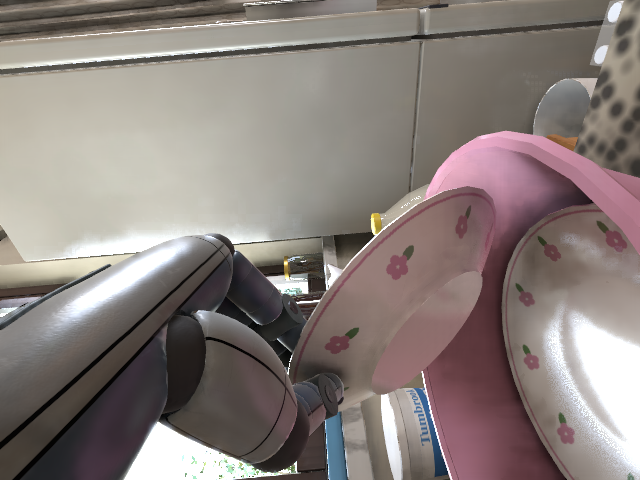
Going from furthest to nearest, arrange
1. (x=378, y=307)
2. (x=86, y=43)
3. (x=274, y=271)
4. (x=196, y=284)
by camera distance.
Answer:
(x=274, y=271) → (x=86, y=43) → (x=378, y=307) → (x=196, y=284)

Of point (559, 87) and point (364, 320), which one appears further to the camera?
point (559, 87)

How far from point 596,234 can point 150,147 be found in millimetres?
918

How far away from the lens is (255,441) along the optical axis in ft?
0.284

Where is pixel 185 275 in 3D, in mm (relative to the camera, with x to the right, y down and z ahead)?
(-37, 10, 90)

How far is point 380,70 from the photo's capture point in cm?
77.9

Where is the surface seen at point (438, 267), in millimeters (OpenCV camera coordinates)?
(56, 13, 157)

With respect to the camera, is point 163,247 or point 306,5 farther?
point 306,5

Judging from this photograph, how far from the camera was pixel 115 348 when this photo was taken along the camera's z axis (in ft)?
0.198

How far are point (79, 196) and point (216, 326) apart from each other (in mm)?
1046

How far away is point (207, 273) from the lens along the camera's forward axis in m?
0.099

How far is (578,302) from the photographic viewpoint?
0.193 m

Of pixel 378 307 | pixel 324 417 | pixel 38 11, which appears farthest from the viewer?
pixel 38 11

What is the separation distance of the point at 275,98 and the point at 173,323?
2.660 ft

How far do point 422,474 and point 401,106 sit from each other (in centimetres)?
75.4

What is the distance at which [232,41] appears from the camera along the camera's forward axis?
2.406ft

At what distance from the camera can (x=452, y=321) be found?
0.198 m

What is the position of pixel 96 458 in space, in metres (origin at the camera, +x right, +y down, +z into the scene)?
(-0.035, 0.034, 0.051)

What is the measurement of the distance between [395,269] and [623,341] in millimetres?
127

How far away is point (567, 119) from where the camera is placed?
2.732 feet

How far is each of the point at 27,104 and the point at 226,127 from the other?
46.0cm

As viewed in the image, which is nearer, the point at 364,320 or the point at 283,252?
the point at 364,320

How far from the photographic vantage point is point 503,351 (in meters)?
0.262
